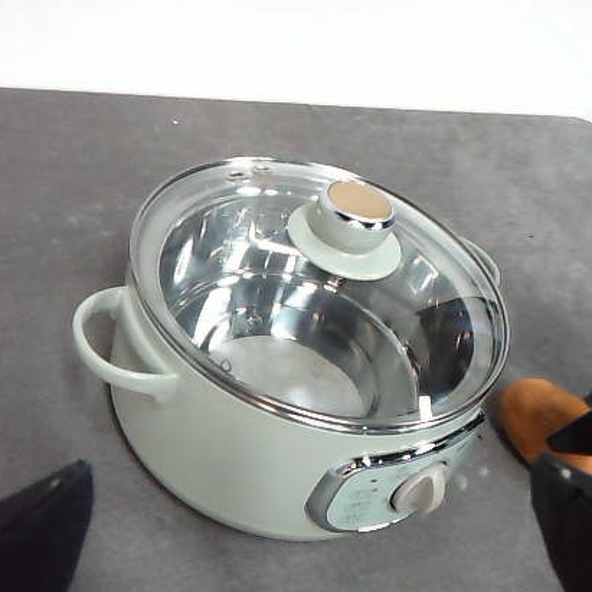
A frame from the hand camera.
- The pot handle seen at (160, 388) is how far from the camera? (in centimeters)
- It's roughly 34.0 cm from the lens.
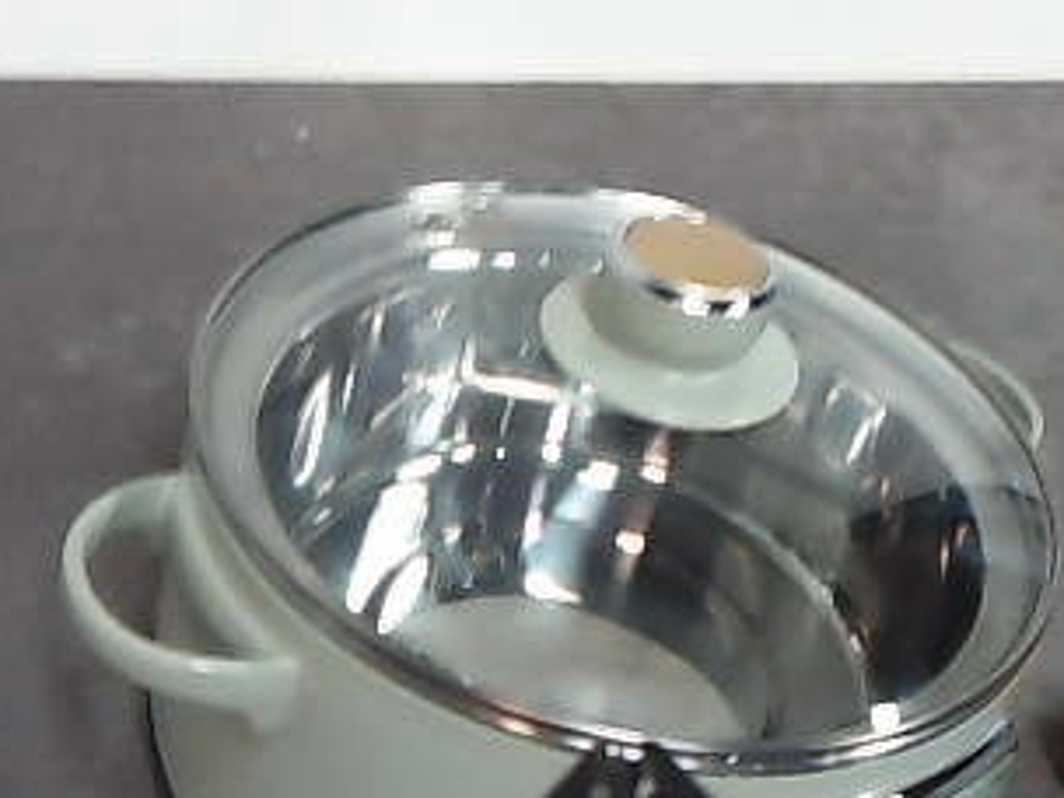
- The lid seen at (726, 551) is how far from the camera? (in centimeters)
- It's roughly 53.5 cm from the lens.
